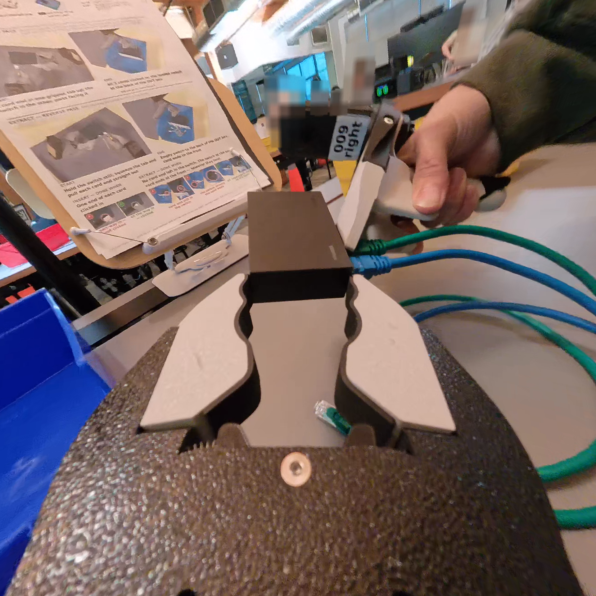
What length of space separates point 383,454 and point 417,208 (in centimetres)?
14.8

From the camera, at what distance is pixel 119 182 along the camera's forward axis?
35.1cm

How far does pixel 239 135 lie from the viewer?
44.6cm

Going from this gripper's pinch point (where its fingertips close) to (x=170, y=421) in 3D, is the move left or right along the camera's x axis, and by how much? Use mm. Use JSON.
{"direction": "left", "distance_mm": 31}

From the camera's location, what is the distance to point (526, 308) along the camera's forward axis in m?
0.192

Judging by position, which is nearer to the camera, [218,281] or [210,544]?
[210,544]

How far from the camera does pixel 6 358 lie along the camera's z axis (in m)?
0.307

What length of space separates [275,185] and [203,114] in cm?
16.0

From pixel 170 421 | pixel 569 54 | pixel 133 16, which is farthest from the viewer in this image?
pixel 133 16

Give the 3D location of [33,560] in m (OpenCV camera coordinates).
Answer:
(-0.044, 0.043, 0.041)

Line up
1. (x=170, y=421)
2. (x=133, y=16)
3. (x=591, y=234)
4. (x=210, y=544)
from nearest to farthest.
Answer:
(x=210, y=544) → (x=170, y=421) → (x=591, y=234) → (x=133, y=16)

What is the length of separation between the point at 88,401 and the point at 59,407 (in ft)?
0.134

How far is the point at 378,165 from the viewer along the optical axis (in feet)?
0.509

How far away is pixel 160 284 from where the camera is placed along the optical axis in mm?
499

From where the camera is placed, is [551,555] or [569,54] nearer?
[551,555]

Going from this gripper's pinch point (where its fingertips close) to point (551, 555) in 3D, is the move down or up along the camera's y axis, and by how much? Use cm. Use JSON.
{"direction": "down", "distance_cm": 5.4}

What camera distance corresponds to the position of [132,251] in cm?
34.8

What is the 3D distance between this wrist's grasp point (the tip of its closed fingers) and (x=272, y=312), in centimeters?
17.6

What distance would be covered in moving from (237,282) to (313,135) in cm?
18.7

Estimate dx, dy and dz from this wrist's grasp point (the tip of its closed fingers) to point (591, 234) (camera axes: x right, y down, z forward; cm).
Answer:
(30.3, -5.5, 11.4)

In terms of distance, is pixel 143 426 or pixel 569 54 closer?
pixel 143 426

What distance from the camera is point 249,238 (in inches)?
5.37

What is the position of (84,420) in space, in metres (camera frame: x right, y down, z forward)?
(-0.218, 0.125, 0.255)

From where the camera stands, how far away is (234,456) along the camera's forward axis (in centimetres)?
5.1

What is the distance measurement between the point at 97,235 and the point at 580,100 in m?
0.485

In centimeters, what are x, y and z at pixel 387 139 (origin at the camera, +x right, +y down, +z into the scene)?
(5.8, -10.3, 16.2)
